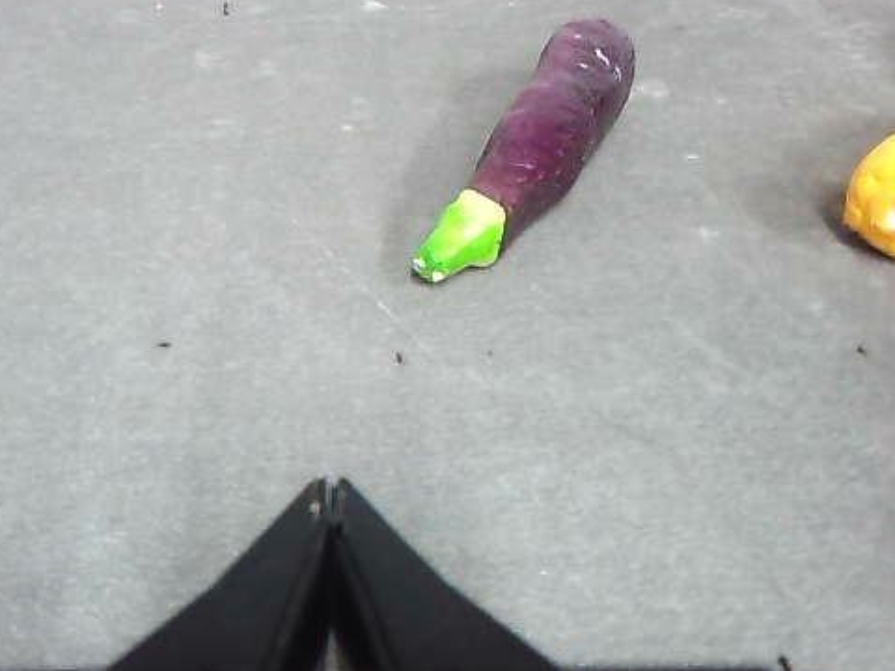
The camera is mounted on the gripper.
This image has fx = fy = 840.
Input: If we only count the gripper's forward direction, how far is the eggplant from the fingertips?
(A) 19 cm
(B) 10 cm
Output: (A) 19 cm
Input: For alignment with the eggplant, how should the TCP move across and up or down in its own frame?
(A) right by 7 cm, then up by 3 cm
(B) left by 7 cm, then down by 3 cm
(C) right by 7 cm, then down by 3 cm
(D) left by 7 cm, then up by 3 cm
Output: (A) right by 7 cm, then up by 3 cm
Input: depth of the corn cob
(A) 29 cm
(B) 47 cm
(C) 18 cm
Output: (A) 29 cm
